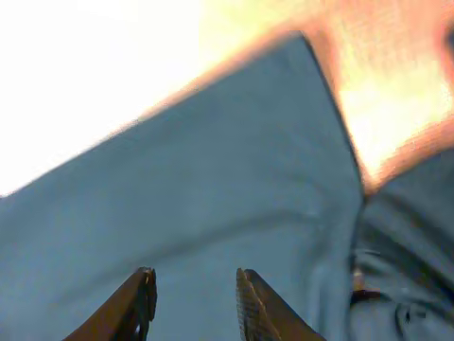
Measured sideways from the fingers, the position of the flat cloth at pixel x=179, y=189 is 0.6 in left.
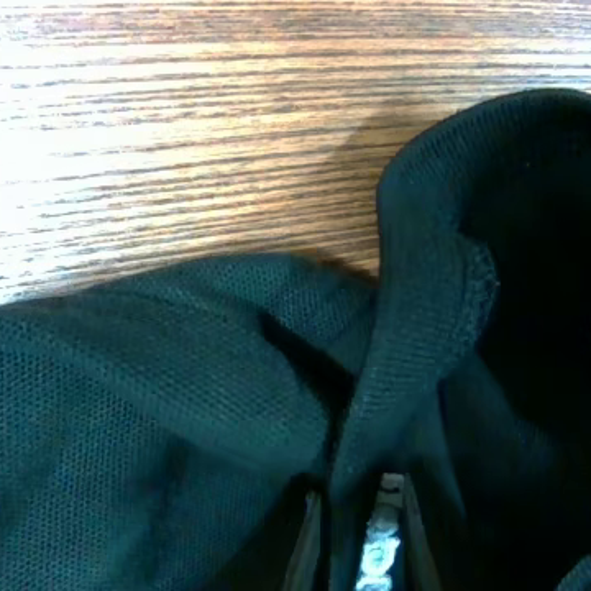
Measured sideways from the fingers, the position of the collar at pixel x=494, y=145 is 1.0 in right.
